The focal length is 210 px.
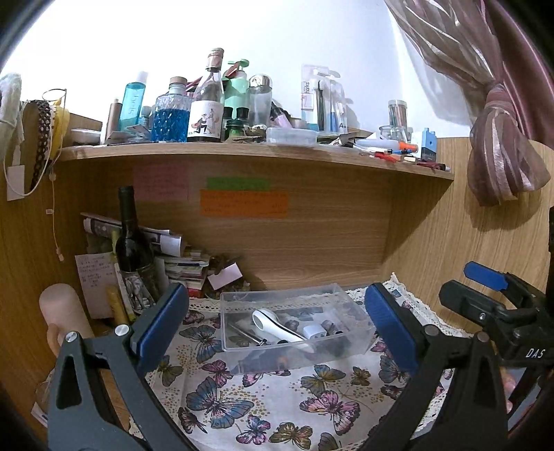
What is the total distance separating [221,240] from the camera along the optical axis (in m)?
0.499

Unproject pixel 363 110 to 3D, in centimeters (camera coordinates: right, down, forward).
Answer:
(23.9, -31.8, 49.9)

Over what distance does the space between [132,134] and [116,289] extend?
28.4 centimetres

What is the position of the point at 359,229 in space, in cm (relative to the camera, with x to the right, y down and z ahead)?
(23.1, 1.5, 56.6)

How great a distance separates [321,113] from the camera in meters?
0.424

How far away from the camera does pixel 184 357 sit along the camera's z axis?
0.297 metres

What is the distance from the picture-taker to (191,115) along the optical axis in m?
0.260

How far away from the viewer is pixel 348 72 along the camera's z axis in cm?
46.2

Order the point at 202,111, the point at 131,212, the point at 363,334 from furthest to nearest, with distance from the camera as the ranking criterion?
the point at 363,334, the point at 131,212, the point at 202,111

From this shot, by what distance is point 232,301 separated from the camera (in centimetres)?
42.2

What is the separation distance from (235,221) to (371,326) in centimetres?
36.6

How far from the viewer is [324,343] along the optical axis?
29.1cm

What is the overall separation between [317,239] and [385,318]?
46.9cm

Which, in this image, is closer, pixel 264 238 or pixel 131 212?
pixel 131 212

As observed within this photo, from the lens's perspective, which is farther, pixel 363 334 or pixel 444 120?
pixel 444 120

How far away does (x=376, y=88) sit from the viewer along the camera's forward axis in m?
0.487

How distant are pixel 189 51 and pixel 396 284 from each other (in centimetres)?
83.2

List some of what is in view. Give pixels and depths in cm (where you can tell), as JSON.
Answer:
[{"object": "butterfly cloth", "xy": [263, 406], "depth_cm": 22.3}, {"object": "metal pen-like rod", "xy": [246, 333], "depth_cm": 37.8}, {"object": "clear plastic box", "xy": [360, 322]}, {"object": "curtain", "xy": [501, 152]}, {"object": "flat clear case", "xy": [290, 135]}, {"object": "dark wine bottle", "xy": [129, 236], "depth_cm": 28.5}]
